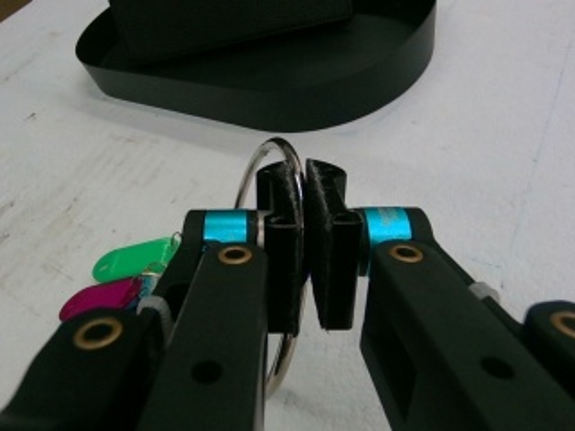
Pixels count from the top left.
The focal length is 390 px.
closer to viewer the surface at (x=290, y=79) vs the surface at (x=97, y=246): The surface at (x=97, y=246).
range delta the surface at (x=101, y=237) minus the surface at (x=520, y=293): 6.9 cm.
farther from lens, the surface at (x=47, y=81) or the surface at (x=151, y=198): The surface at (x=47, y=81).
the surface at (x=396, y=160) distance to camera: 19.8 cm.
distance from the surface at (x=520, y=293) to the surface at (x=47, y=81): 41.8 cm.
